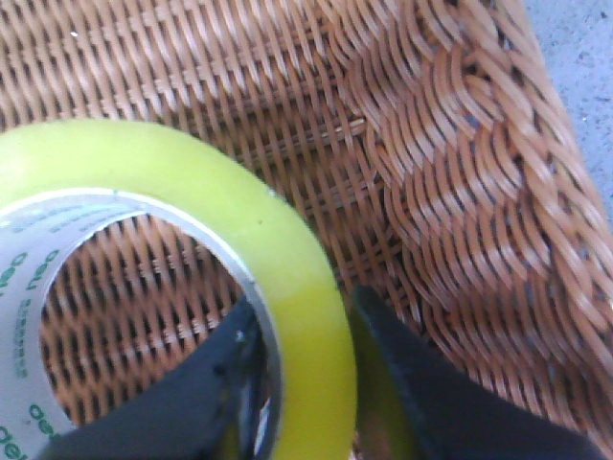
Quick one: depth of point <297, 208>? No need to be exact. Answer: 17 centimeters
